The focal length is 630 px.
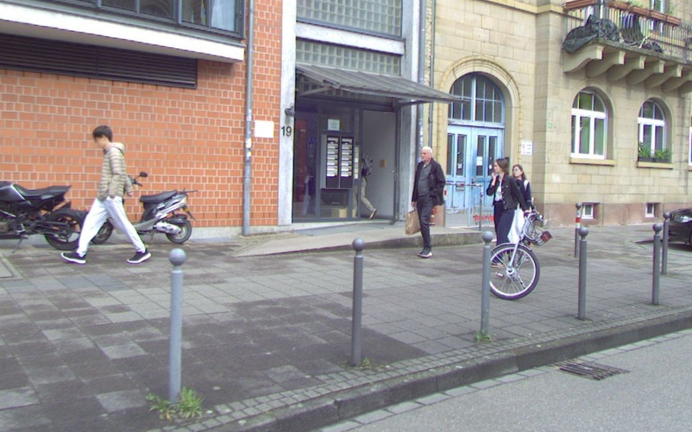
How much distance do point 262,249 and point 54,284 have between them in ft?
12.2

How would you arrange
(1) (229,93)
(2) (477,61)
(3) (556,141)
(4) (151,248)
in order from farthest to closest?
(3) (556,141)
(2) (477,61)
(1) (229,93)
(4) (151,248)

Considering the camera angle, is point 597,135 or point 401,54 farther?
point 597,135

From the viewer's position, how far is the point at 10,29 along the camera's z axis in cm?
886

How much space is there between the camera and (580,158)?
17.3 metres

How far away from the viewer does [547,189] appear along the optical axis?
16624 mm

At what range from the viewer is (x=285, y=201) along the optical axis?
14778 mm

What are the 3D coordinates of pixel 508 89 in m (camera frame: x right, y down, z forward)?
(4.04, -3.08, 16.20)

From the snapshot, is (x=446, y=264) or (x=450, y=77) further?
(x=450, y=77)

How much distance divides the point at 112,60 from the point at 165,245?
120 inches

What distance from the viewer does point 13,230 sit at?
27.7 feet

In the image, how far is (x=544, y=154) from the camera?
16.6m

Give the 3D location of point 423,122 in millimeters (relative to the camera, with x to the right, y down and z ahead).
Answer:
(1718, -2024, 14330)

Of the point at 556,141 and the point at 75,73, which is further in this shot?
the point at 556,141

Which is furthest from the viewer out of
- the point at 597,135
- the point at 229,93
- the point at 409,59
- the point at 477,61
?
the point at 597,135

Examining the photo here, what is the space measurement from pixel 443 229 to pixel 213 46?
17.9 ft

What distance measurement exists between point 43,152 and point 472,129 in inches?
394

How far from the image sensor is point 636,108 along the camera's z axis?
62.2 ft

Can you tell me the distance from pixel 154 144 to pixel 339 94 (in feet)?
14.3

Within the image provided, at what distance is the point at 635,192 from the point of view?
19.1 metres

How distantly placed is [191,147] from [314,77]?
2.74m

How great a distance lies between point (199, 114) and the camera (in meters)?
11.0

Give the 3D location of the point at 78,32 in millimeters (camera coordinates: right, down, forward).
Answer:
(-3979, -2618, 9058)
